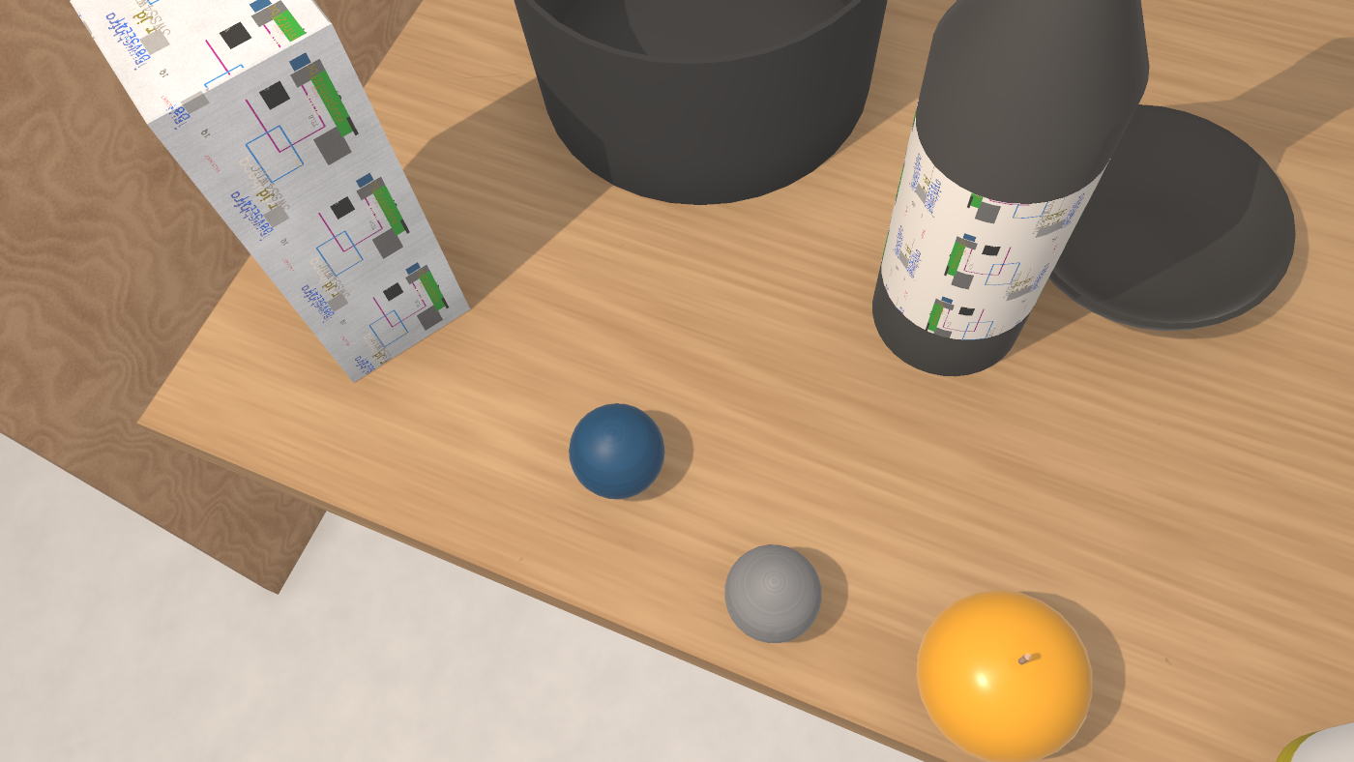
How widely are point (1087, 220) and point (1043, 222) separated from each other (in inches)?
6.77

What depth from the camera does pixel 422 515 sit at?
0.508 m

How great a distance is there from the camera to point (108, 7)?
1.234 ft

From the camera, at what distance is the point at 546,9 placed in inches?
23.91

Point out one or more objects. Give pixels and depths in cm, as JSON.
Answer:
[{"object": "ball", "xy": [616, 451], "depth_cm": 47.0}, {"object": "bowl", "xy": [1178, 227], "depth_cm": 54.8}]

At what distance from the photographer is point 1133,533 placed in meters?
0.485

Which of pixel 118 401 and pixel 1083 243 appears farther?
pixel 118 401

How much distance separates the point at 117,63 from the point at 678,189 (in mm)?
280

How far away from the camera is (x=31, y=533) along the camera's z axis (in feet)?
4.338

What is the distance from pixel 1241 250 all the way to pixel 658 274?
29.9cm

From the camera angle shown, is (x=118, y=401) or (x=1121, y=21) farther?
(x=118, y=401)

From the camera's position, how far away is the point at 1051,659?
40.3cm

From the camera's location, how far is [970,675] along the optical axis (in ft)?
1.329

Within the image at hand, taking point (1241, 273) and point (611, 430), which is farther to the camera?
point (1241, 273)

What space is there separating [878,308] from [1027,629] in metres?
0.180

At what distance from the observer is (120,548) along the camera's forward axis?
1307 millimetres

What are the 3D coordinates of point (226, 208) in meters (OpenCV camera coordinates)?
(-0.174, -0.067, 0.402)

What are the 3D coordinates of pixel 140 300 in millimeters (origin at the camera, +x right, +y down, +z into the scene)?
(-456, -69, 887)
